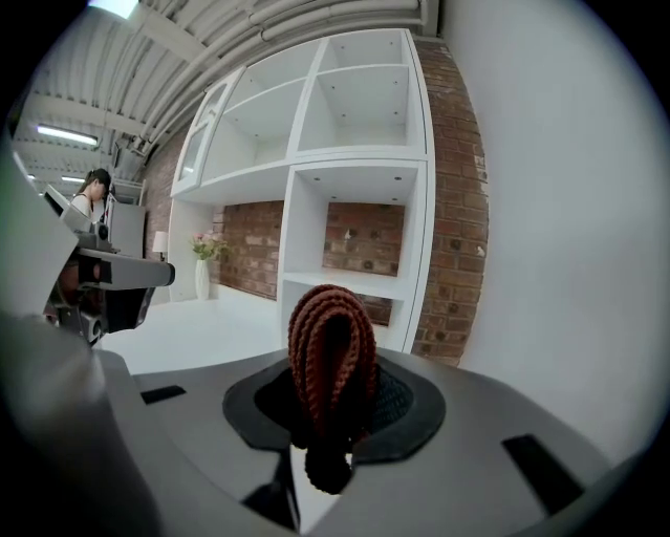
Question: From the camera's point of view, is pixel (282, 153) more than 0.98 meters away?
Answer: No

Question: Taking 0.4 meters as the threshold, is pixel (239, 158) beyond it from the camera?
Answer: Yes

Question: Estimate depth: pixel (441, 273). (in metres)
Answer: Around 0.512 meters

Question: What's the spatial distance between pixel (441, 273) and pixel (242, 346)? (in metres)
Answer: Around 0.721 meters

Question: What's the distance to pixel (415, 138) from the camera position? (in metres)
Answer: Around 0.258 meters

Question: Pixel (374, 180) is less than 0.1 meters from camera, true?
Answer: No

